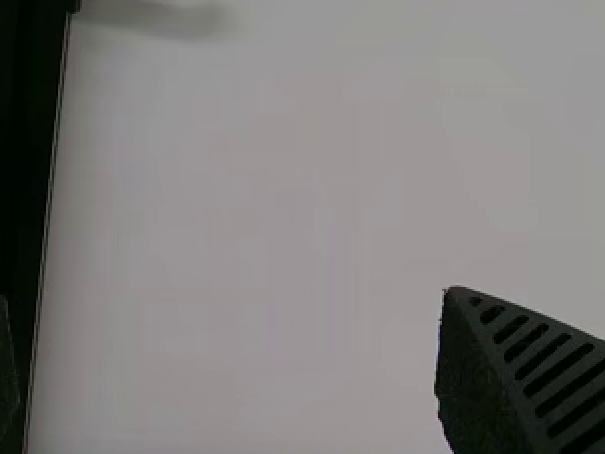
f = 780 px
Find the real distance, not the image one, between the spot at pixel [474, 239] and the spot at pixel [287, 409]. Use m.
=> Approximately 0.192 m
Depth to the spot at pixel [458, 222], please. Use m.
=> Approximately 0.591 m
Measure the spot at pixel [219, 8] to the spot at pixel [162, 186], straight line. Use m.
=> Approximately 0.126 m
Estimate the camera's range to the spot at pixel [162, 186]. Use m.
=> Approximately 0.550 m
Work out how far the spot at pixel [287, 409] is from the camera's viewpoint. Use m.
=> Approximately 0.590 m
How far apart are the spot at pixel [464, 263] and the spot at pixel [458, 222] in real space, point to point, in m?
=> Approximately 0.033 m
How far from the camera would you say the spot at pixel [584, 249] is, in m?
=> Approximately 0.611 m
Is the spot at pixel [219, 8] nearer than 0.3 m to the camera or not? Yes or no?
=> No
